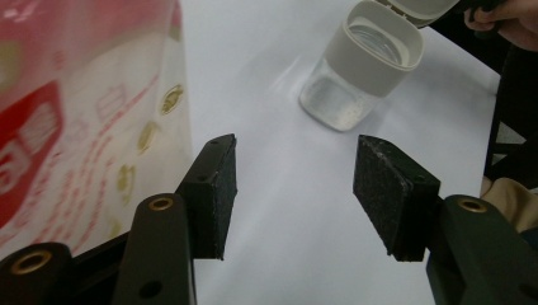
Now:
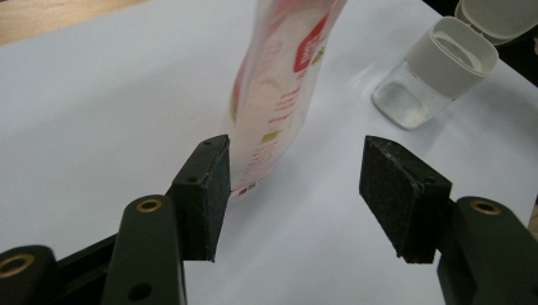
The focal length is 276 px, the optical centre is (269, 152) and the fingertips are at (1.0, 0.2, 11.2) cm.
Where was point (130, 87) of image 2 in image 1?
out of view
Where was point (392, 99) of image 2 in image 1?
[322, 100]
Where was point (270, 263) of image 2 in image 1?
out of view
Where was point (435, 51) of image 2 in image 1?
[354, 48]
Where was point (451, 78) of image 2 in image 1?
[376, 76]
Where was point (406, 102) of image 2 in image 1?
[338, 99]
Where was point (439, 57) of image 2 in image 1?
[360, 54]
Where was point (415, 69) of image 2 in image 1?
[336, 68]
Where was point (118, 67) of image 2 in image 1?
out of view
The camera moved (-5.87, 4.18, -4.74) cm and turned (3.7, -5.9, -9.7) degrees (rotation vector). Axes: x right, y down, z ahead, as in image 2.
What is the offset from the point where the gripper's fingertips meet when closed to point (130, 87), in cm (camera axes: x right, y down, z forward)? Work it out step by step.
Same point in image 1: out of view, so can't triangulate
Estimated depth ≈ 26.8 cm
Right of the camera = (x − centre x) × depth ÷ focal length = (130 − 269) × 26.8 ÷ 276 = -13.5 cm
Down from the camera = (y − centre y) × depth ÷ focal length = (87 − 152) × 26.8 ÷ 276 = -6.3 cm
Offset = (right, down, depth) − fingertips = (-13.5, -6.3, 26.8) − (1.0, 0.2, 11.2) = (-14.5, -6.5, 15.6) cm
Between the fingers? no
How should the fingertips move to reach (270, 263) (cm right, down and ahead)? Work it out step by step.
Same point in image 1: out of view, so can't triangulate
Estimated depth ≈ 22.7 cm
Right of the camera = (x − centre x) × depth ÷ focal length = (270 − 269) × 22.7 ÷ 276 = 0.1 cm
Down from the camera = (y − centre y) × depth ÷ focal length = (263 − 152) × 22.7 ÷ 276 = 9.1 cm
Offset = (right, down, depth) − fingertips = (0.1, 9.1, 22.7) − (1.0, 0.2, 11.2) = (-0.9, 8.9, 11.5) cm
Between the fingers? no
